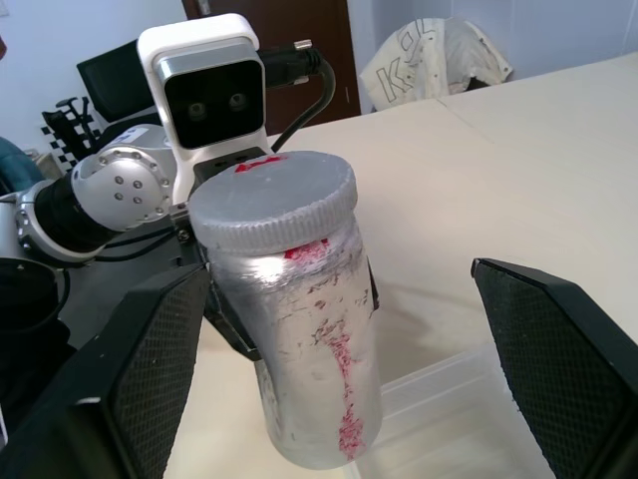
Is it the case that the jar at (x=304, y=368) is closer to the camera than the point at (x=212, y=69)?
Yes

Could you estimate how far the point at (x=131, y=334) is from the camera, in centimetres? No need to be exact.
6cm

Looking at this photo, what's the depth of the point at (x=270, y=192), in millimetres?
108mm

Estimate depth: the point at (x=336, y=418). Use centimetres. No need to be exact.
13cm

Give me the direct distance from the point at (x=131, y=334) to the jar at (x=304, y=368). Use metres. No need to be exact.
0.06m

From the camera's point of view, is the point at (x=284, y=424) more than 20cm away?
No

